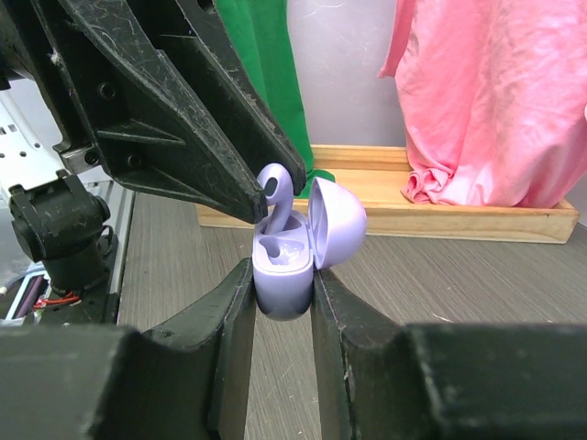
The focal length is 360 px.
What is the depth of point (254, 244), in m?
0.13
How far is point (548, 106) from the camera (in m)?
0.45
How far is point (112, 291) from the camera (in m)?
0.47
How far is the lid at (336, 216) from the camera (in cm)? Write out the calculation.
Physical span: about 2.8 cm
Edges: (333, 182), (342, 262)
Span in pixels = sqrt((342 - 333)^2 + (262 - 182)^2) = 81 px
Distance from the camera = focal length * physical span / span in pixels = 360 * 2.8 / 81 = 12.4 cm
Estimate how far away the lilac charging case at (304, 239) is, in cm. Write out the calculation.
Physical span: about 4.7 cm
Edges: (257, 296), (347, 190)
Span in pixels = sqrt((347 - 257)^2 + (296 - 190)^2) = 139 px
Distance from the camera = focal length * physical span / span in pixels = 360 * 4.7 / 139 = 12.2 cm
